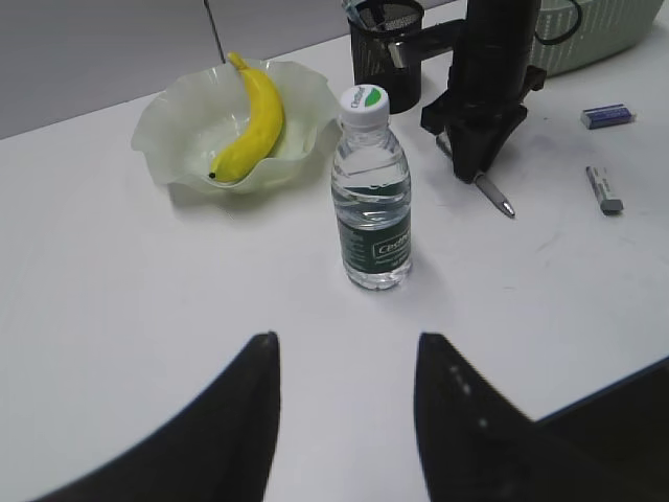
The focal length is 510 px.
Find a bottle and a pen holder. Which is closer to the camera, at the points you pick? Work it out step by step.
Bottle: pixel (370, 167), depth: about 34.7 cm
Pen holder: pixel (393, 20), depth: about 58.7 cm
Depths: 34.7 < 58.7
Closer to the camera: bottle
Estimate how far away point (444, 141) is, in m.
0.55
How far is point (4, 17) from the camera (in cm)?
57.4
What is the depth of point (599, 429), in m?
0.35
